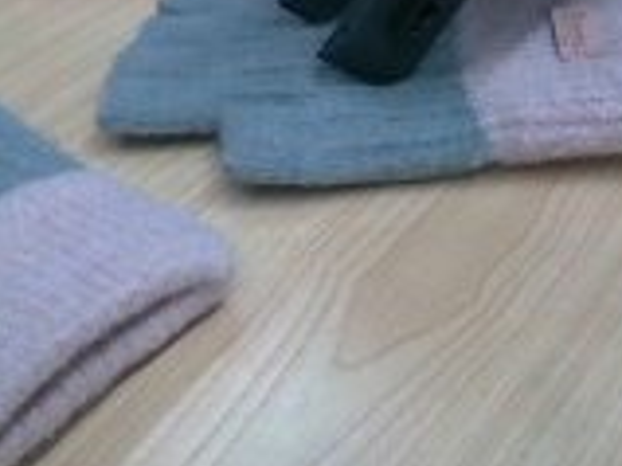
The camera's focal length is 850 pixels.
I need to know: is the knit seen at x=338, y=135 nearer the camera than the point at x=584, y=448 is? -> no
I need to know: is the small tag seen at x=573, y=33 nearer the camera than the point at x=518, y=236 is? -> no
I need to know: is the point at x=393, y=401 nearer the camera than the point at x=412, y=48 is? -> yes
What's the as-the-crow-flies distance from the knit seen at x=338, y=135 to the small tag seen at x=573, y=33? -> 0.074 m
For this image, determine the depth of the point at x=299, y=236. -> 0.202 m
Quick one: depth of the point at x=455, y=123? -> 0.216 m
